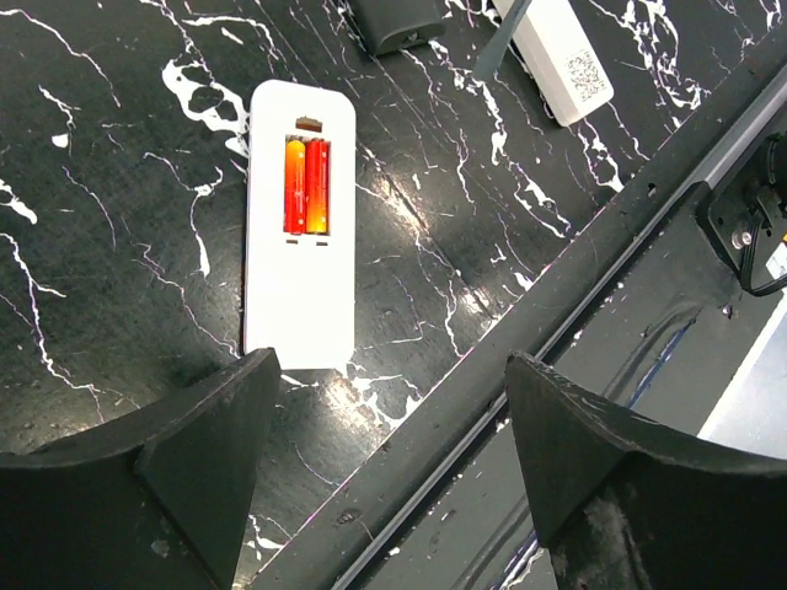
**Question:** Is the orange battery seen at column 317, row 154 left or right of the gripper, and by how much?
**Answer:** Looks like 3.4 centimetres to the left.

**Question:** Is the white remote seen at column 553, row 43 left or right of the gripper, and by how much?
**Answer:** Looks like 9.4 centimetres to the right.

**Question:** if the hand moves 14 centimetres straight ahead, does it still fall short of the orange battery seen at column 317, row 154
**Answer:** No.

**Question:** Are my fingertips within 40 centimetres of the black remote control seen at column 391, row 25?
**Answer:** Yes.

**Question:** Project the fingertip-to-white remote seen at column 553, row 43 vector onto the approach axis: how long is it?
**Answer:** Estimated 21.6 centimetres.

